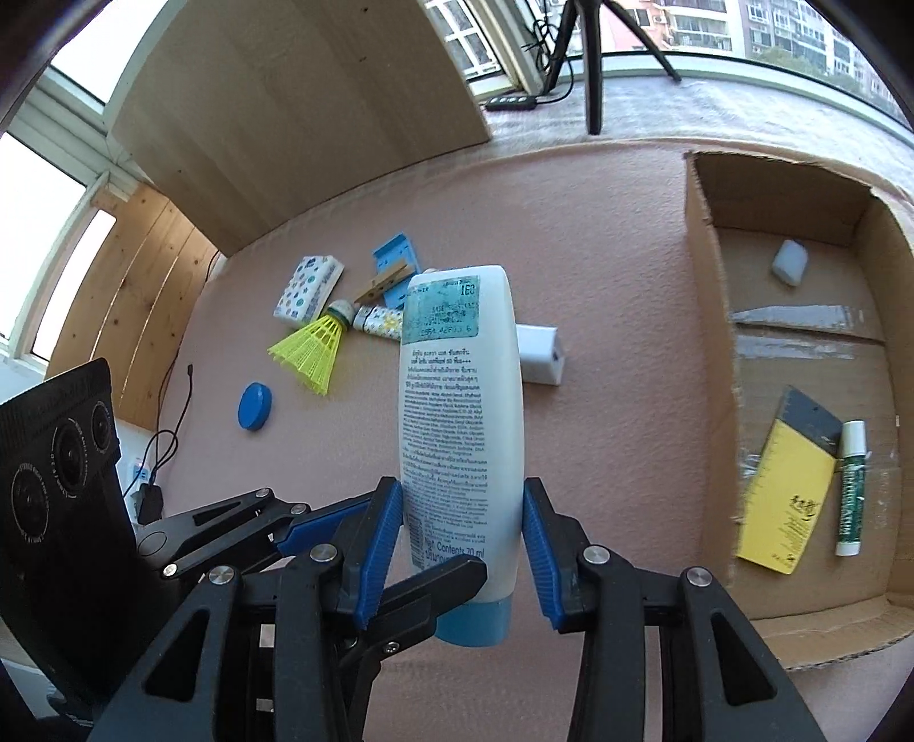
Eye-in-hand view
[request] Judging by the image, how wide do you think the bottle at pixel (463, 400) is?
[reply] 1.7 in
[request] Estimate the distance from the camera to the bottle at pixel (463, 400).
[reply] 4.3 in
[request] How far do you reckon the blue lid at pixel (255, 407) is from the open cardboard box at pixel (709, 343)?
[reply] 14.7 in
